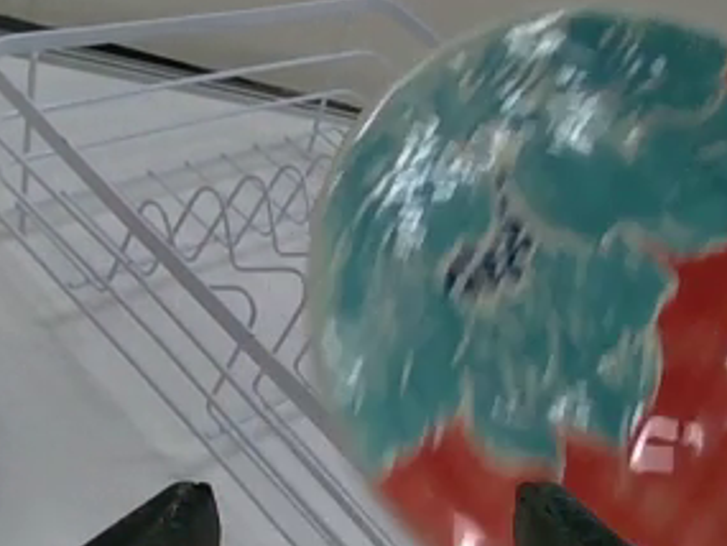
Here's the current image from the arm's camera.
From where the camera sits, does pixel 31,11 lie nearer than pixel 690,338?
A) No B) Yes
A

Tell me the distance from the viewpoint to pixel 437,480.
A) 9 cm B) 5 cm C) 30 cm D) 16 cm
C

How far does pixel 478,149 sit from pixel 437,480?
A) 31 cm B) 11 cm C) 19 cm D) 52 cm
B

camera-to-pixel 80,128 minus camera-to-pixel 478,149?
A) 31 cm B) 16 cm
A

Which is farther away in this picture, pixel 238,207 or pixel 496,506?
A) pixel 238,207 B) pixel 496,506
A

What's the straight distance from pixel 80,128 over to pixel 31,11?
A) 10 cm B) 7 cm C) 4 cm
A

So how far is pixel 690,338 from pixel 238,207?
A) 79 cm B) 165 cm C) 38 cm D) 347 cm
C

